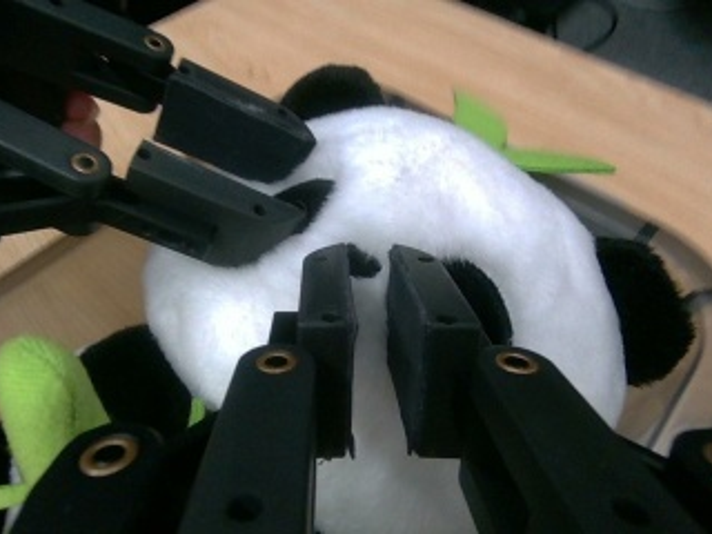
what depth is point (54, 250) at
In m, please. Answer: 0.308m.
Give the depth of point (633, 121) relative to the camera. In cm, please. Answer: 36.0cm.
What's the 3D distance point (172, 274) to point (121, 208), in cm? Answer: 3.6cm.
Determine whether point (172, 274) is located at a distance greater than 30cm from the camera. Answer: No.
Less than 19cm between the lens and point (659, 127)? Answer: No.
